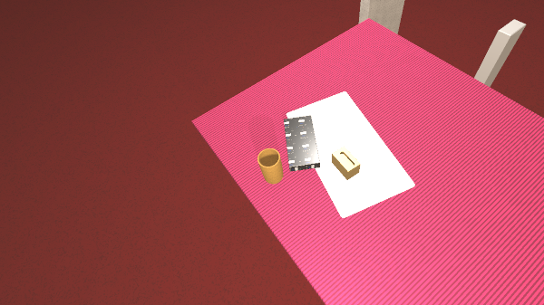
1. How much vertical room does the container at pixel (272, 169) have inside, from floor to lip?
roughly 4.2 in
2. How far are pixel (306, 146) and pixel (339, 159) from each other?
roughly 5.1 in
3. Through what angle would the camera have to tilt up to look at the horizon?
roughly 56 degrees
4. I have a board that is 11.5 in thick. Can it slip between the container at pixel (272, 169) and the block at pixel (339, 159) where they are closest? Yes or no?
no
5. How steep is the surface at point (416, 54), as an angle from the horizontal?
roughly 0 degrees
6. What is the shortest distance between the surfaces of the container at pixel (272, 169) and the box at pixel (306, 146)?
roughly 0.8 in
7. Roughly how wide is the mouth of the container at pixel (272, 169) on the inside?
roughly 2.4 in
